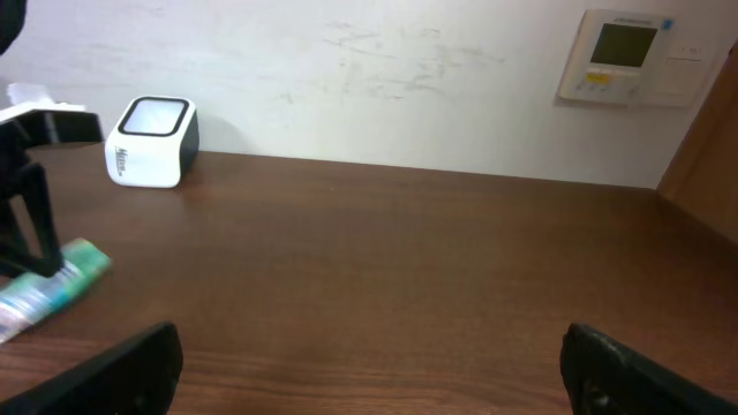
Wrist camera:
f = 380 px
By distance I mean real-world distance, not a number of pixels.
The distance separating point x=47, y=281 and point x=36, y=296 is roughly 1.3 cm.
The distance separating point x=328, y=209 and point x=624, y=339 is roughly 34.6 cm.
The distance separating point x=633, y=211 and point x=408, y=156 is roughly 37.1 cm.
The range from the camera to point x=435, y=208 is 52.8 cm.
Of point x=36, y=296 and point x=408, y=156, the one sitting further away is point x=408, y=156.
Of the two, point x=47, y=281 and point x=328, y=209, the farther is point x=328, y=209.
